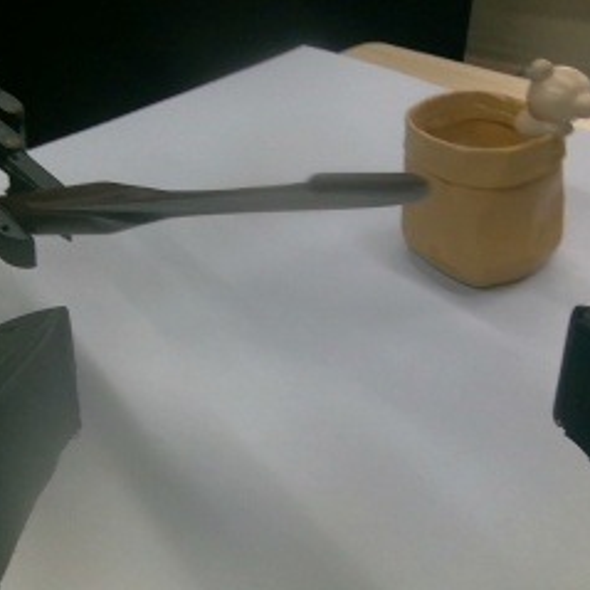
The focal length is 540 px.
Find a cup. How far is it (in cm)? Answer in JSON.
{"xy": [485, 193], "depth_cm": 24.9}
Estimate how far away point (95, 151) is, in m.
0.498
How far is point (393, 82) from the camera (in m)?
0.511
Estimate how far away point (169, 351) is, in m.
0.283
